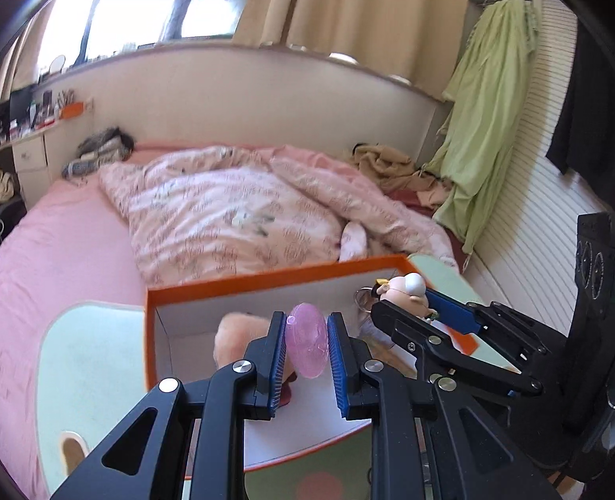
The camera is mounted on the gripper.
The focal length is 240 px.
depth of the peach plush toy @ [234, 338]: 13.7cm.
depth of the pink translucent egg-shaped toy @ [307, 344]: 10.3cm.
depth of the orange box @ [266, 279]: 18.8cm.
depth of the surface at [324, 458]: 13.3cm.
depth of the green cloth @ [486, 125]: 52.2cm.
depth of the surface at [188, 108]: 94.8cm.
